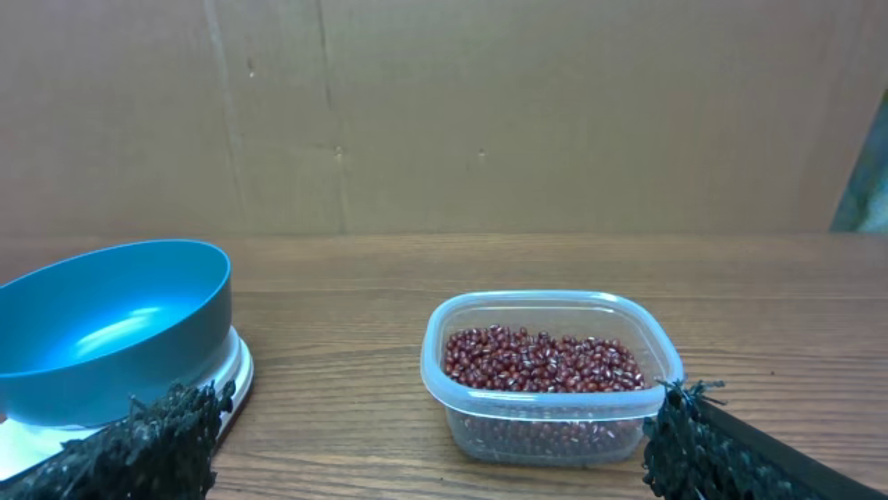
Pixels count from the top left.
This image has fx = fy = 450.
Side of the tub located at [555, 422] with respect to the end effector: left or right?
Right.
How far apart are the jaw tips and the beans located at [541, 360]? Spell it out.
Twenty-three centimetres.
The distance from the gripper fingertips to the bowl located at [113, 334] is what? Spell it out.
Thirty-eight centimetres.
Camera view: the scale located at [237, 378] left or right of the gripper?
Left.
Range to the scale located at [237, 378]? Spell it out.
Thirty-four centimetres.
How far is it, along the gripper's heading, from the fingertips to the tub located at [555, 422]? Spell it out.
Twelve centimetres.
